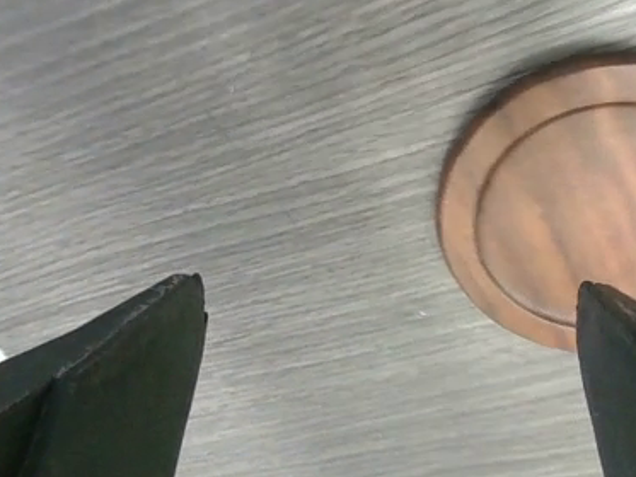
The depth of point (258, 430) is 26.3 cm.
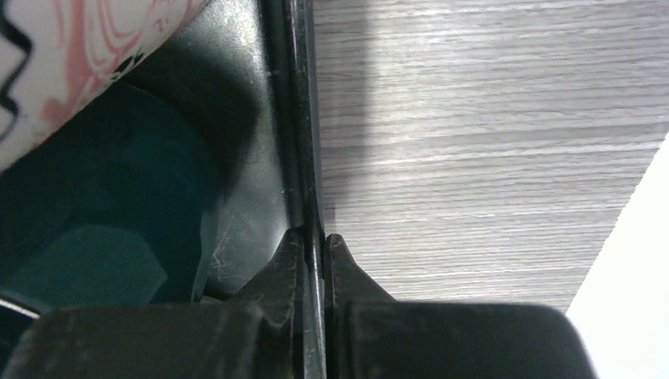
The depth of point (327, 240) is 13.2 cm.
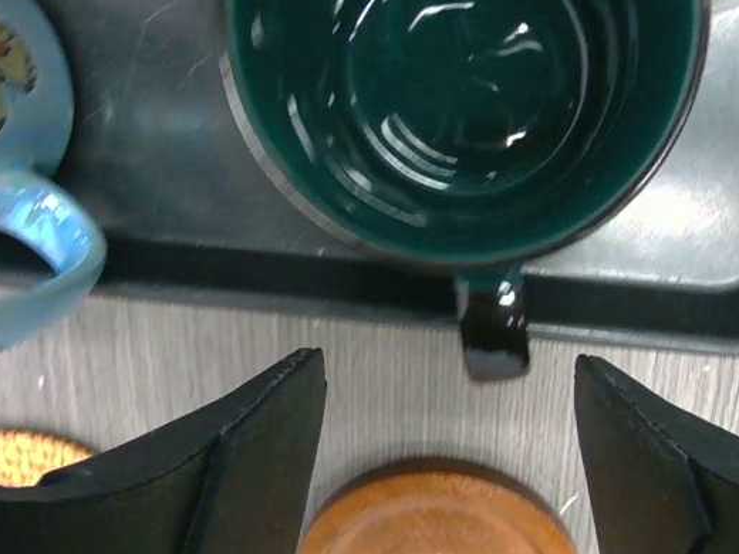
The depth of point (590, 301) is 18.9 cm.
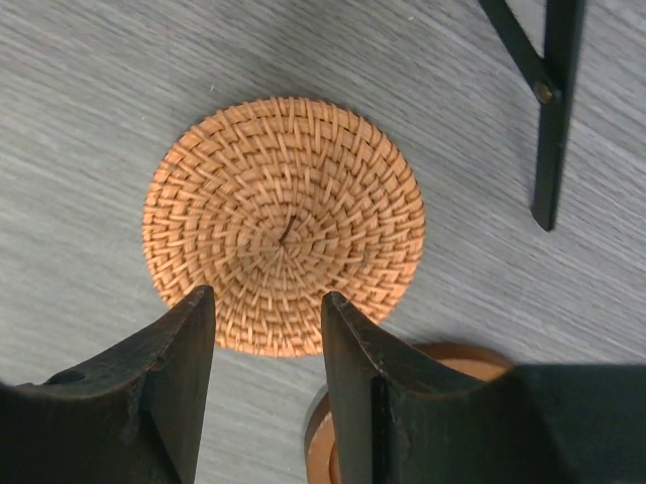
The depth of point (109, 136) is 13.8 cm.
